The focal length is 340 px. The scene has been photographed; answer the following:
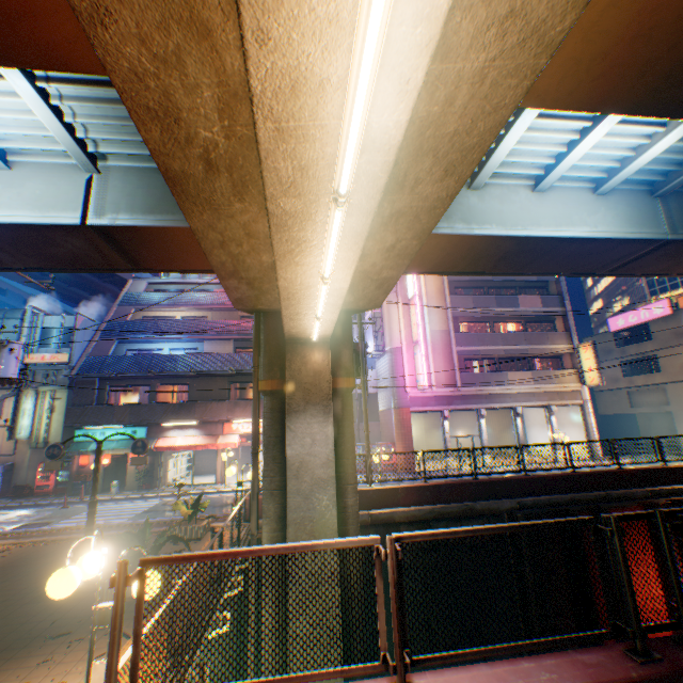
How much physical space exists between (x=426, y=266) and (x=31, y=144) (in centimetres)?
943

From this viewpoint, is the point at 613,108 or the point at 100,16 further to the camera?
the point at 613,108

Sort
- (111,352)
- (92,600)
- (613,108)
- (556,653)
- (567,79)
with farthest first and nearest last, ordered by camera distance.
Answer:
(111,352) > (92,600) > (613,108) > (567,79) > (556,653)

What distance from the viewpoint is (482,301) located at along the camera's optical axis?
2773 centimetres

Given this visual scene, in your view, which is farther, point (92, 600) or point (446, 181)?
point (92, 600)

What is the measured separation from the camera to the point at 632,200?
9.15 meters

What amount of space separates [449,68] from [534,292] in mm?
33506

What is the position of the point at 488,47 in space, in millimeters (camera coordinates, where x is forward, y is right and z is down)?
(3301, 1418, -2842)

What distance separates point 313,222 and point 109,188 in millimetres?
5491

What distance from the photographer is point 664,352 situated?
30.3 meters

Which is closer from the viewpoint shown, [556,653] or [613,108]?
[556,653]

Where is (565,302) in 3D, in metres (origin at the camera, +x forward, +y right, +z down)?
(28.48, 18.65, -3.25)

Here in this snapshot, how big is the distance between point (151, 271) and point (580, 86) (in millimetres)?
13008

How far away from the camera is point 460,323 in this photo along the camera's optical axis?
2967 cm

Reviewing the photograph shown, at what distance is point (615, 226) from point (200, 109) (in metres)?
10.1

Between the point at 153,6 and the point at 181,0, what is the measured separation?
0.85 ft

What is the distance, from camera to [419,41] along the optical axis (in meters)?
2.64

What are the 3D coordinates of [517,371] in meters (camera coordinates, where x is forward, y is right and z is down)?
(26.61, 13.68, 2.37)

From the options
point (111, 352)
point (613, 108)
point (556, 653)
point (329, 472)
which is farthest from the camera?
point (111, 352)

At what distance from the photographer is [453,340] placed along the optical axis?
86.7ft

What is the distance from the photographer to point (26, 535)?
1298 cm

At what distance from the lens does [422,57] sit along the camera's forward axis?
2756mm

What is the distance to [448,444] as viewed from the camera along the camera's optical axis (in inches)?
978
